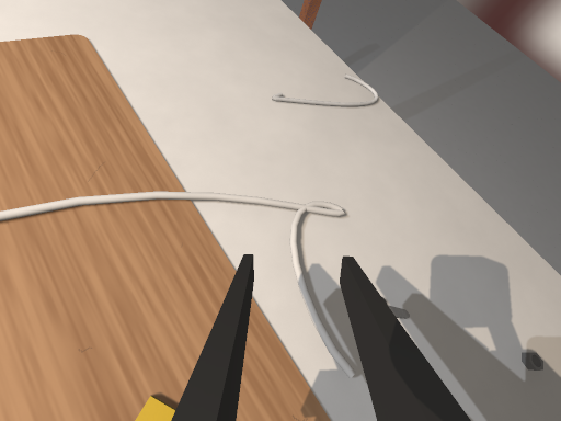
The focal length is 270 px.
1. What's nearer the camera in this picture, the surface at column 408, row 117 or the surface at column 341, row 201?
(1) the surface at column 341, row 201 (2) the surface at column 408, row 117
1
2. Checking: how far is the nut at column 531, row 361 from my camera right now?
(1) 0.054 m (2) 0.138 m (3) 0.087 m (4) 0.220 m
4
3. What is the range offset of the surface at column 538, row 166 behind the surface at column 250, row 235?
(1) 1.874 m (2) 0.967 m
1
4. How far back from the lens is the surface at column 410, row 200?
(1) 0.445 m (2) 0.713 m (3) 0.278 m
3
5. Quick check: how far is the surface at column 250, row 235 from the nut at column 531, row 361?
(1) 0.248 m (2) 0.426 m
1
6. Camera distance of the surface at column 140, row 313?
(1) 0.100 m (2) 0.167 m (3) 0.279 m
2
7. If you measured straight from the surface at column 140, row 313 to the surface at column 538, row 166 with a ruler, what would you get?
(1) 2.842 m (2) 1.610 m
1
